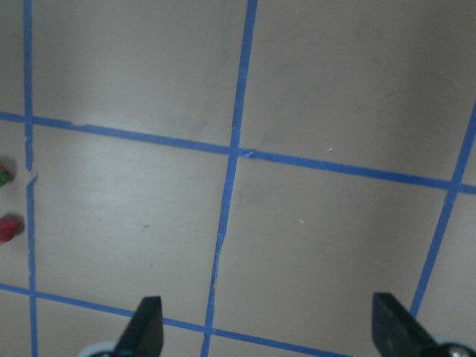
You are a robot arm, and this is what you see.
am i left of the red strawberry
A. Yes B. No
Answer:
B. No
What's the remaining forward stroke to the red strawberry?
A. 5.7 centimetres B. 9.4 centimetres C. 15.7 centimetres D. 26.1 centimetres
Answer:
D. 26.1 centimetres
